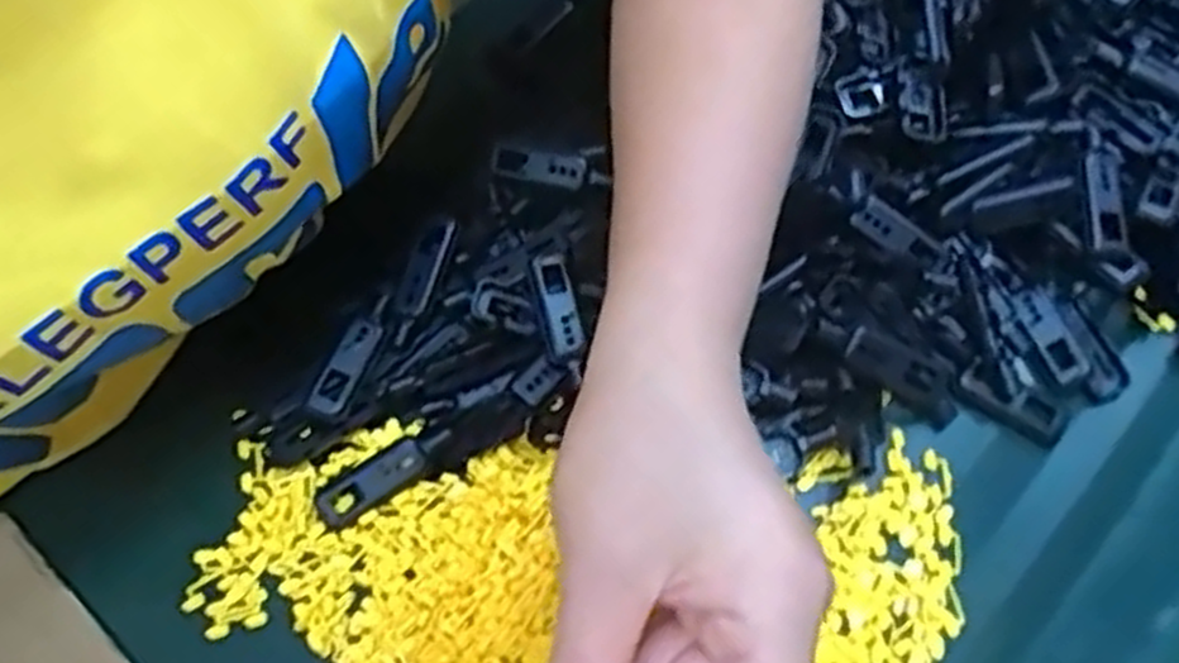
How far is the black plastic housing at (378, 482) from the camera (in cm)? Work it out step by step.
Edge pixels: (319, 514), (423, 451)
Physical span ≈ 4.6 cm
Span in pixels = √((423 - 319)² + (514 - 451)²) = 122 px
Focal length ≈ 980 px
Distance from the camera = focal length · physical span / span in pixels = 980 · 4.6 / 122 = 37.0 cm
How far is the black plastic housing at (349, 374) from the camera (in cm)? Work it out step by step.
Edge pixels: (372, 320), (318, 416)
Physical span ≈ 4.3 cm
Span in pixels = √((372 - 318)² + (416 - 320)²) = 110 px
Distance from the camera = focal length · physical span / span in pixels = 980 · 4.3 / 110 = 38.3 cm
